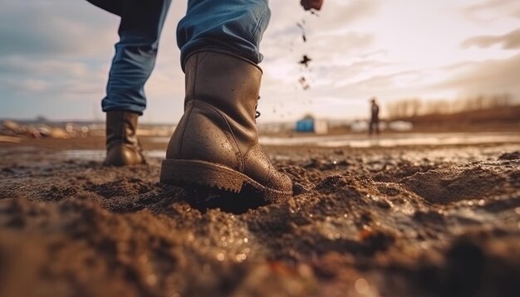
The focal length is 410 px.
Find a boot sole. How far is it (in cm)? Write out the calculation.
Location: (213, 177)
Edges: (162, 166), (291, 194)
Span in pixels = sqrt((291 - 162)^2 + (194 - 166)^2) = 132 px
Real span ≈ 20.1 cm
Distance from the camera = focal length * real span / span in pixels = 410 * 20.1 / 132 = 62.4 cm
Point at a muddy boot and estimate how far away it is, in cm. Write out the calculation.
Location: (222, 131)
Edges: (207, 51), (233, 191)
Span in pixels = sqrt((233 - 207)^2 + (191 - 51)^2) = 142 px
Real span ≈ 23.0 cm
Distance from the camera = focal length * real span / span in pixels = 410 * 23.0 / 142 = 66.4 cm
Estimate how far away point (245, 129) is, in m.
0.689
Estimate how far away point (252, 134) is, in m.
0.694
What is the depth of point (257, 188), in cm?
67.7
